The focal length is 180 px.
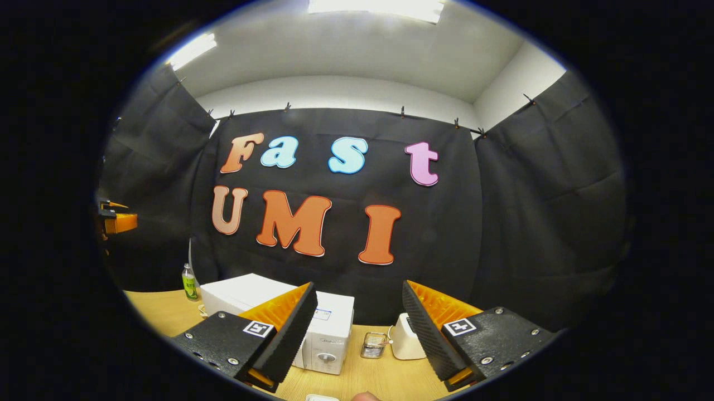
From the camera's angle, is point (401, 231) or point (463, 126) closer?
point (401, 231)

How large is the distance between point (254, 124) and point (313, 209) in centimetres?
83.7

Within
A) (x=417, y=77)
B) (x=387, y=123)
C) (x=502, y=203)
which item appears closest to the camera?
(x=502, y=203)

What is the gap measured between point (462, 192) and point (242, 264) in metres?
1.211

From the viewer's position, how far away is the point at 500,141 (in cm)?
72.7

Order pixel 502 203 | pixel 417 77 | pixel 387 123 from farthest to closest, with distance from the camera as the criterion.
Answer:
pixel 417 77, pixel 387 123, pixel 502 203

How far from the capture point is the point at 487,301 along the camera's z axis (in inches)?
20.78

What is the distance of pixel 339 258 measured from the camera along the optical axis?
2.422 ft

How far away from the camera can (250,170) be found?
2.728 feet

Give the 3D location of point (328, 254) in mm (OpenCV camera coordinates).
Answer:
(-128, 247, 740)

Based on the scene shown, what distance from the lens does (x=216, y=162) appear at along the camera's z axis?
2.795ft

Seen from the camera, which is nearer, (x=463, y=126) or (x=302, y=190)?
(x=302, y=190)

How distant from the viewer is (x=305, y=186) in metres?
0.805

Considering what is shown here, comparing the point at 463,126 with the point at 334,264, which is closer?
the point at 334,264

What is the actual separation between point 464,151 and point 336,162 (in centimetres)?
75.8

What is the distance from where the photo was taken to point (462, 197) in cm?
79.7

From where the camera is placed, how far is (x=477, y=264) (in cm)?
69.9

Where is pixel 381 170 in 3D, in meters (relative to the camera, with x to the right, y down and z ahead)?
(0.111, -0.188, 0.831)

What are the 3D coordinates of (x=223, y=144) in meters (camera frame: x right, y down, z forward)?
(-0.931, -0.476, 0.890)

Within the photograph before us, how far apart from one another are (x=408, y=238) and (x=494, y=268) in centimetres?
46.7

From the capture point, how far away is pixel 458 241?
739mm

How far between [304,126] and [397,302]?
3.859ft

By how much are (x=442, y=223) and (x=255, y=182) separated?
966mm
